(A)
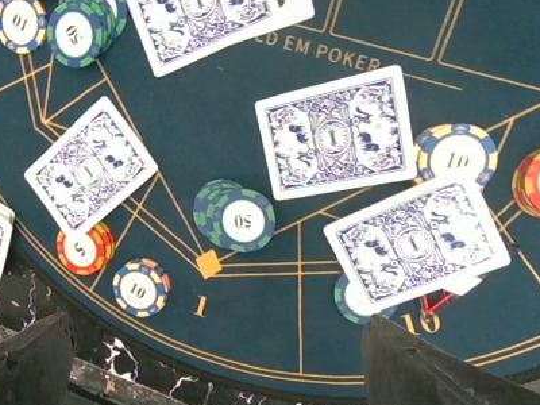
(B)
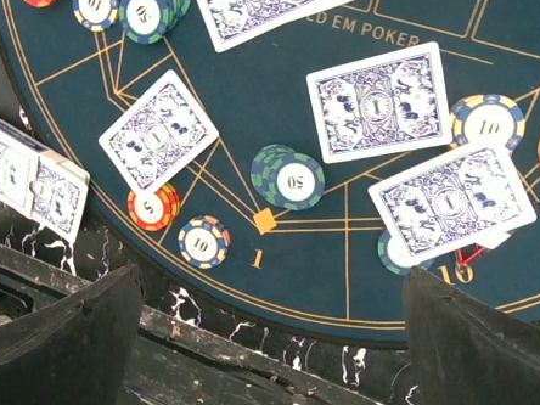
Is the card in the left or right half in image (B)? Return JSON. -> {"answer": "left"}
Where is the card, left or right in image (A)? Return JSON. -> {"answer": "left"}
